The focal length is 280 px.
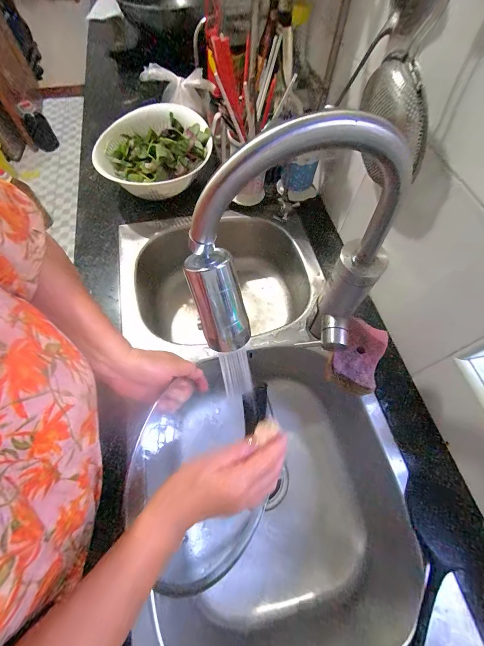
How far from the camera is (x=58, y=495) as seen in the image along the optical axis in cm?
28.0

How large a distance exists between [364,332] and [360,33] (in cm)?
46.2

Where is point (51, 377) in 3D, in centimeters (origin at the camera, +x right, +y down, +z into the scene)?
(-17.6, 5.0, 26.1)

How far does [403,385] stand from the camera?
466mm

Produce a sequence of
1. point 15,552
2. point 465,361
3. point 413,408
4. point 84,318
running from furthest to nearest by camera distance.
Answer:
point 413,408 → point 465,361 → point 84,318 → point 15,552

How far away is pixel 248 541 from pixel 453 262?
569 millimetres

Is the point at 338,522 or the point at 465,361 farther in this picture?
the point at 338,522

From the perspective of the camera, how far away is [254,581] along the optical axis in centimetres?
46.8

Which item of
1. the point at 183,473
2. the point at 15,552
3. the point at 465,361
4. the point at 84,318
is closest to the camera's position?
the point at 15,552

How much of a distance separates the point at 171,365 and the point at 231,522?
353mm

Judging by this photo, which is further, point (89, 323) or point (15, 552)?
point (89, 323)

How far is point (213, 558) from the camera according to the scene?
482 millimetres

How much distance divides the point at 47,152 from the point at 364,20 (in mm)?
2416

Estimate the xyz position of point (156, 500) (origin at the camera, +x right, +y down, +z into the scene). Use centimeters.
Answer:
(-8.4, 17.5, 27.9)

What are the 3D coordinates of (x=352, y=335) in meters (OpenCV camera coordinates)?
(0.184, 0.020, 0.473)

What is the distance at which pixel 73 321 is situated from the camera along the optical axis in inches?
13.57

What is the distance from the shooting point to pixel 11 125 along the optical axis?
1.93 metres

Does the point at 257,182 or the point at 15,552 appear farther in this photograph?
the point at 257,182

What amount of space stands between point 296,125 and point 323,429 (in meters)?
0.55

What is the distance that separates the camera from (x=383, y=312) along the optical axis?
1.782 ft

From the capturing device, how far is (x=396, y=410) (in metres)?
0.46

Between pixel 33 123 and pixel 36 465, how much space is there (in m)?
2.65

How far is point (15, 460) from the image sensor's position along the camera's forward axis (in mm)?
237
